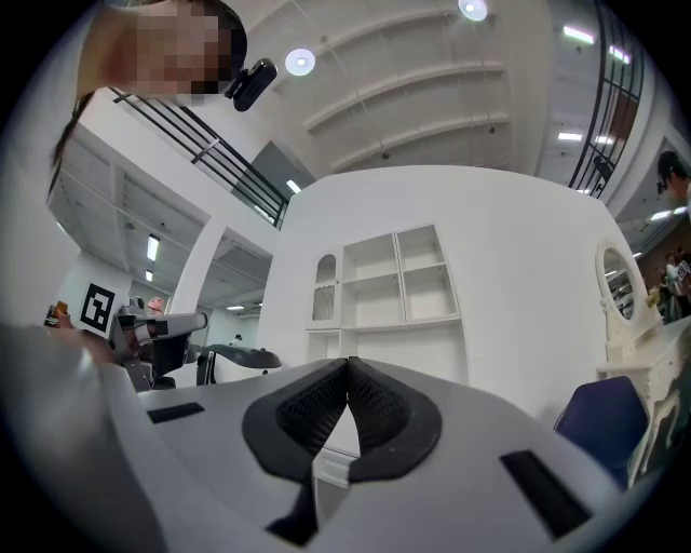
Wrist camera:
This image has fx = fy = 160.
* **camera proximity the spot at (310, 201) vs the spot at (350, 277):** the spot at (350, 277)
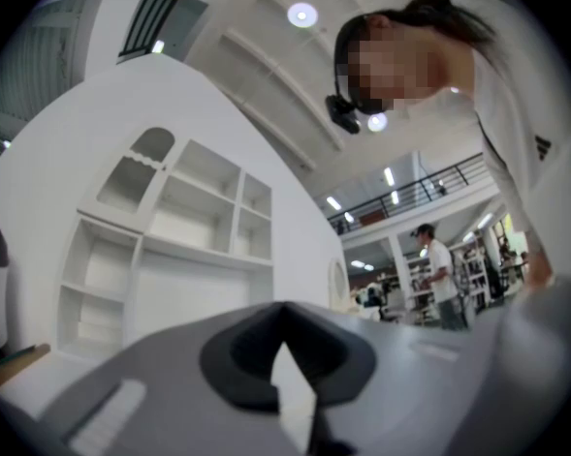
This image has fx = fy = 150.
* **camera proximity the spot at (304, 155) vs the spot at (355, 278):** the spot at (304, 155)
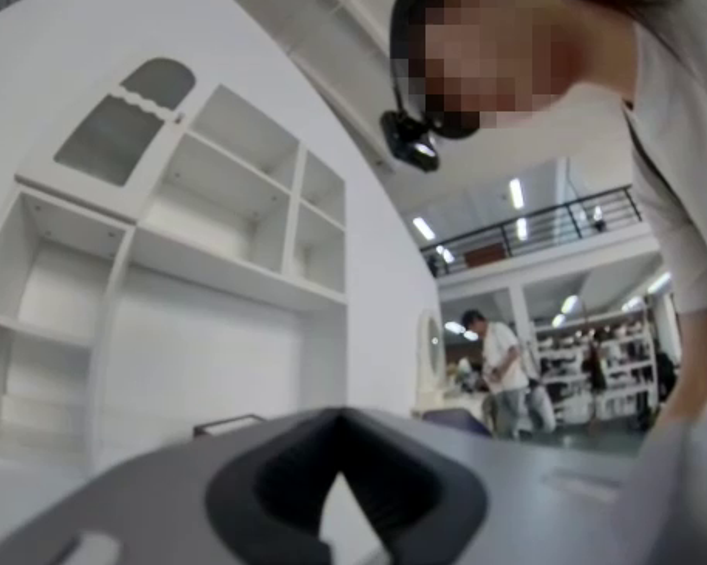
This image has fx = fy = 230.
* **camera proximity the spot at (208, 112) vs the spot at (378, 376):** the spot at (208, 112)
